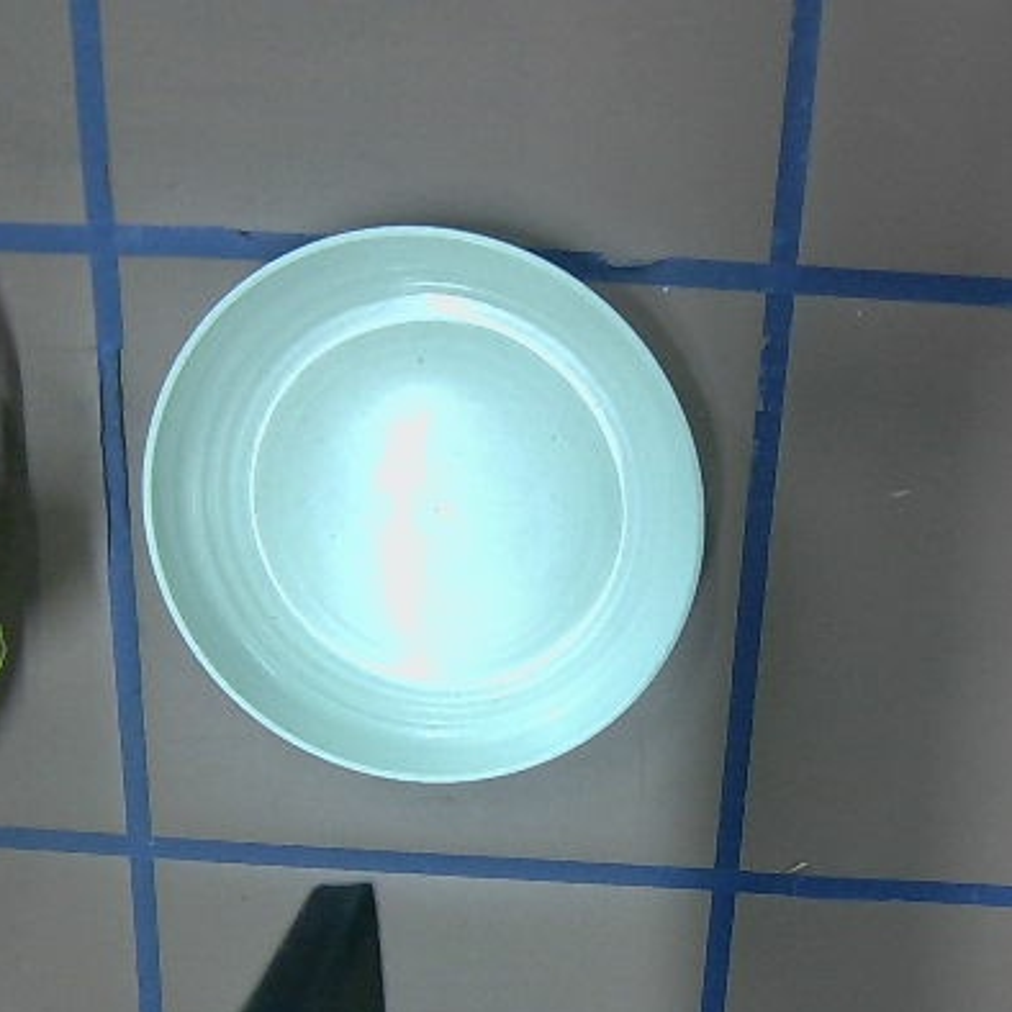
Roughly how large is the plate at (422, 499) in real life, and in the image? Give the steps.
Physical size ≈ 19.3 cm
Edge pixels: (145, 504), (702, 504)
Apparent size = 702 − 145 = 557 px
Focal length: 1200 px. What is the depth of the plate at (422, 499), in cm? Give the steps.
Depth = focal length × physical size ÷ apparent size = 1200 × 19.3 ÷ 557 = 41.6 cm
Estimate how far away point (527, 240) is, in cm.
41.5
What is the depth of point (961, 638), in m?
0.456
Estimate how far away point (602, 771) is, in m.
0.473
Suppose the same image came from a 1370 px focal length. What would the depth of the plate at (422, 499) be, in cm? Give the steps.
Depth = focal length × physical size ÷ apparent size = 1370 × 19.3 ÷ 557 = 47.5 cm
